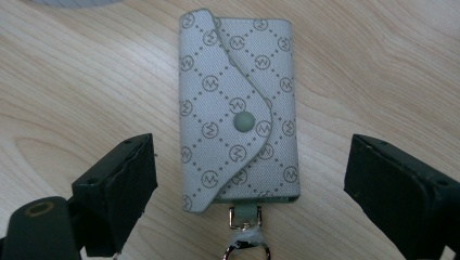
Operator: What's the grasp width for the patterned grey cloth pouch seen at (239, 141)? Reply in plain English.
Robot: It's about 2.4 inches across.
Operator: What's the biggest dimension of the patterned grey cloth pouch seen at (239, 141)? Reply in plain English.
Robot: 3.9 inches.
